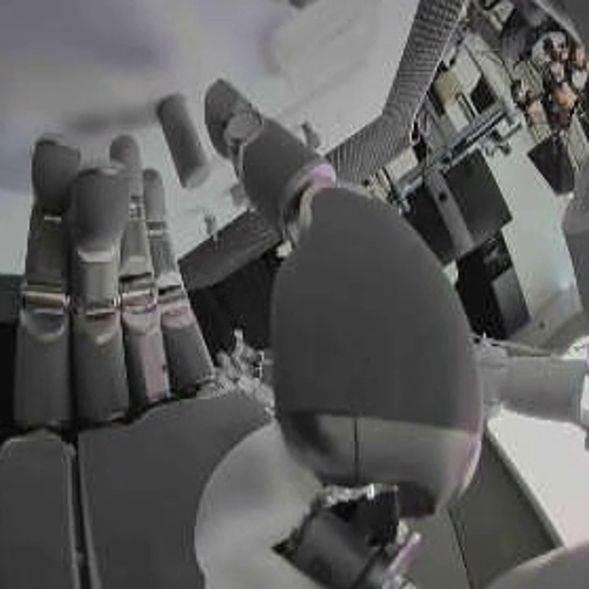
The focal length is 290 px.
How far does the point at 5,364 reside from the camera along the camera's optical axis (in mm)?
226

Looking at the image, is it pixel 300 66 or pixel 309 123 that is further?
pixel 309 123

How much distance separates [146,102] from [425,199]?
1.38 m

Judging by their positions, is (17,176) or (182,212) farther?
(182,212)

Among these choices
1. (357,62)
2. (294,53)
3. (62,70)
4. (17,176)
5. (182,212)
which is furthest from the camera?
(182,212)

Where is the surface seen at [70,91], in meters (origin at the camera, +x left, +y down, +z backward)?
(0.086, -0.062, -0.073)

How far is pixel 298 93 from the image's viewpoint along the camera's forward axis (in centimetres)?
19.4

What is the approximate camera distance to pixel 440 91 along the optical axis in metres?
1.10

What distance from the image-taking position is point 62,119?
0.08m

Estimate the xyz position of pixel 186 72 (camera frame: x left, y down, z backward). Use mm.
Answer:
(49, -85, -110)

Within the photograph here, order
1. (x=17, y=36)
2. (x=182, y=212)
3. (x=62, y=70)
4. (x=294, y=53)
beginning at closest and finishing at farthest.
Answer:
1. (x=17, y=36)
2. (x=62, y=70)
3. (x=294, y=53)
4. (x=182, y=212)

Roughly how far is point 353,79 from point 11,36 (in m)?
0.24

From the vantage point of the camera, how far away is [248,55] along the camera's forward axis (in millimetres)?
129

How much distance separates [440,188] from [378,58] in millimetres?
1156

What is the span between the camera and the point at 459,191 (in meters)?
1.21

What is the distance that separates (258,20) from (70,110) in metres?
0.10

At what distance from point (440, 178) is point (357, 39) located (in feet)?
3.98

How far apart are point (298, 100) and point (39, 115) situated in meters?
0.18

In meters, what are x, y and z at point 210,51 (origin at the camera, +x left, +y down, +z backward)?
(0.037, -0.093, -0.110)

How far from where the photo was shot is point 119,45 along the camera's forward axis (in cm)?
7.3

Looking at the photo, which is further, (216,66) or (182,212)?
(182,212)

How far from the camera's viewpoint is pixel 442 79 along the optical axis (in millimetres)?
1110

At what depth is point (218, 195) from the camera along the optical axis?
0.900 ft
